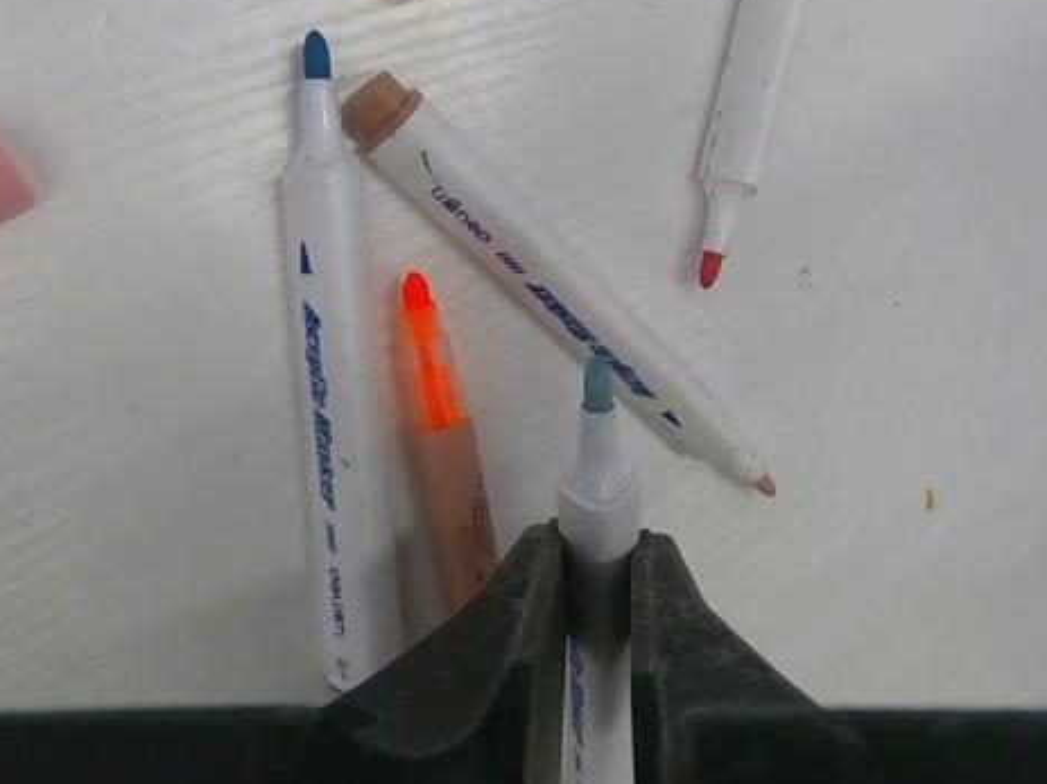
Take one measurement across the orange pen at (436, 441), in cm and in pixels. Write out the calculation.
Real size ≈ 1.0 cm
Endpoints: (413, 446), (473, 435)
Size in the image = √((473 - 413)² + (446 - 435)²) = 61 px
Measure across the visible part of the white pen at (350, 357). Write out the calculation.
Real size ≈ 1.3 cm
Endpoints: (298, 363), (381, 355)
Size in the image = √((381 - 298)² + (363 - 355)²) = 83 px
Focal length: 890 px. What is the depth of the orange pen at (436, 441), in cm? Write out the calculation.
Distance = focal length × real size / size in the image = 890 × 1.0 / 61 = 14.6 cm
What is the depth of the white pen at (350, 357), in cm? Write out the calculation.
Distance = focal length × real size / size in the image = 890 × 1.3 / 83 = 13.9 cm
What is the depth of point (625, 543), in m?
0.133
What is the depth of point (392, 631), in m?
0.154
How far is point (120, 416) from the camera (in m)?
0.133
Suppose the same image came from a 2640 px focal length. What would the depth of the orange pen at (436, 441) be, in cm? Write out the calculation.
Distance = focal length × real size / size in the image = 2640 × 1.0 / 61 = 43.3 cm
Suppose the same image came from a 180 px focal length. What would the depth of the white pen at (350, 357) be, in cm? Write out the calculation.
Distance = focal length × real size / size in the image = 180 × 1.3 / 83 = 2.8 cm
